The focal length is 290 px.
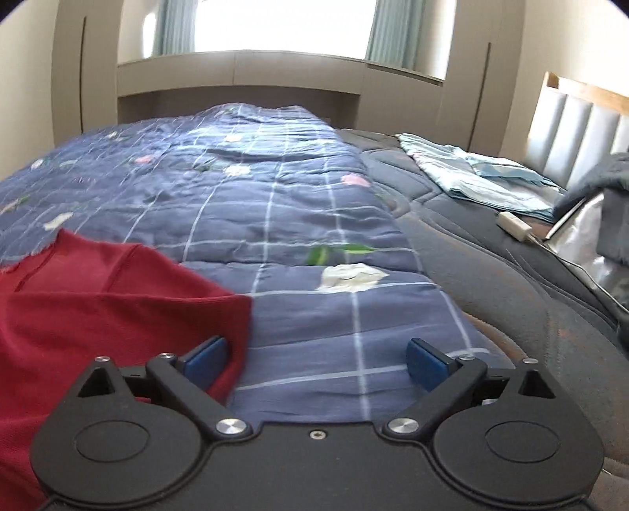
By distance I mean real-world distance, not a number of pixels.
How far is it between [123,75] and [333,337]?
5.805 ft

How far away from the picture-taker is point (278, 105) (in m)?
1.420

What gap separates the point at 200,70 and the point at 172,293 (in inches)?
59.61

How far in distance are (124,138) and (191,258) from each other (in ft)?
2.336

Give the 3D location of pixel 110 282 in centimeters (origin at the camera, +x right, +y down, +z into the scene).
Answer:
(-14.0, 0.8, 16.1)

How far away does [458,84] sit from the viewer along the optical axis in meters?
1.300

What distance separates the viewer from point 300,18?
136.1cm

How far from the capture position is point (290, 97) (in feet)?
4.570

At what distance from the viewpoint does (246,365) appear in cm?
14.4

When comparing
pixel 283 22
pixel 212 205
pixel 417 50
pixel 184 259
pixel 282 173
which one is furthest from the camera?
pixel 417 50

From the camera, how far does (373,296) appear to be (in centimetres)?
19.1

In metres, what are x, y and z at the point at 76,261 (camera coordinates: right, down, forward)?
(-0.194, -0.007, 0.175)

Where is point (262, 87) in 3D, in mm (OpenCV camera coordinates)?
(-308, -980, 1342)

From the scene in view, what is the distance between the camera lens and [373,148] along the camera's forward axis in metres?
0.785

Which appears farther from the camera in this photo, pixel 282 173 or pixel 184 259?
pixel 282 173

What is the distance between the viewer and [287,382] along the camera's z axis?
0.138m

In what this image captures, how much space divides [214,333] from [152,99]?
1.905 metres

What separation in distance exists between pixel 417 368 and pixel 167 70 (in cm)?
168.3

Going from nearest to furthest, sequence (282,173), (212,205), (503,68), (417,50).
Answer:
(212,205) → (282,173) → (503,68) → (417,50)

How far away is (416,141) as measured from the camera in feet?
2.790

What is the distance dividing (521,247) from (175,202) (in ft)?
1.604

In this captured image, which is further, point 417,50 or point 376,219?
point 417,50

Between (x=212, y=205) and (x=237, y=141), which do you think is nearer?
(x=212, y=205)
